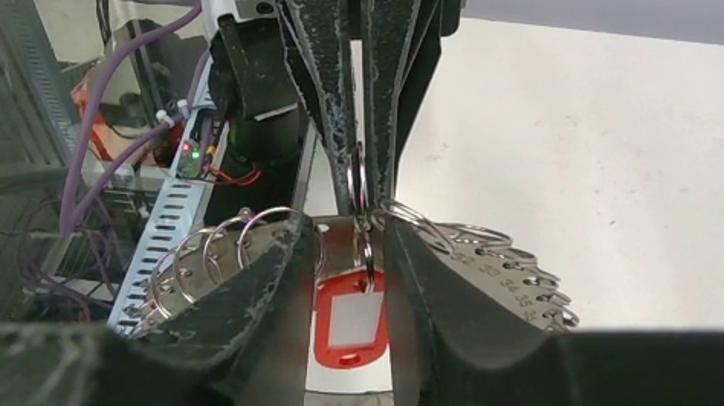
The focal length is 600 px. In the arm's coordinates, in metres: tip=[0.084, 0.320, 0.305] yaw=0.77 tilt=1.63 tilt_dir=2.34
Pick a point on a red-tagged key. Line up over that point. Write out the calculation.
Red-tagged key: at (350, 313)
Spot straight below the gripper: (348, 236)
Gap right in the picture ≈ 0.002 m
Gap up in the picture ≈ -0.010 m
Picture right, in the arm's axes = (cos(yaw), sin(yaw)) = (cos(0.77), sin(0.77)) = (0.718, 0.696)
Picture up, in the arm's axes = (-sin(yaw), cos(yaw)) = (-0.696, 0.718)
Move = gap right * picture right + gap up * picture up = 0.002 * (0.718, 0.696) + (-0.010) * (-0.696, 0.718) = (0.008, -0.006) m
Target = tip + move = (0.084, 0.320) + (0.008, -0.006) = (0.092, 0.314) m
Length of the move = sqrt(0.008^2 + (-0.006)^2) = 0.010 m
Lined up before the move (within 0.02 m)? 0.010 < 0.02, so yes
